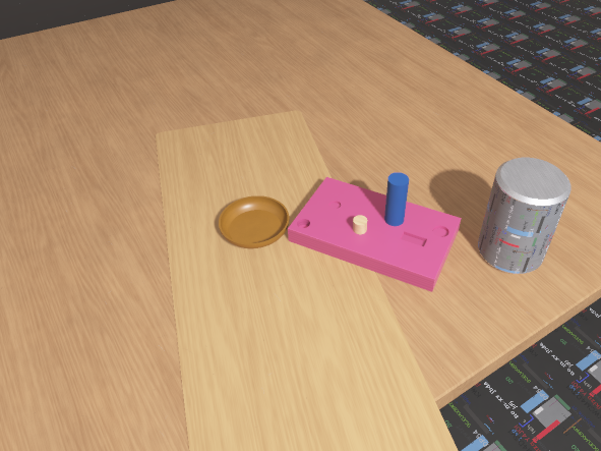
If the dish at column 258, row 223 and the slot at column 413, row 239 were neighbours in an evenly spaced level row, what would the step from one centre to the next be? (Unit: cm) 19
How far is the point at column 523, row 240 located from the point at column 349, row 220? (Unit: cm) 19
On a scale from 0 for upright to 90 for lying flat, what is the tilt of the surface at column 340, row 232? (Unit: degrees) 90
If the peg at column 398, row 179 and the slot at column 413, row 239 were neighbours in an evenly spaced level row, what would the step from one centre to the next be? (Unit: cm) 4
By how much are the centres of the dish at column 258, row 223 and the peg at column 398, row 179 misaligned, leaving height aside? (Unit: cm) 16
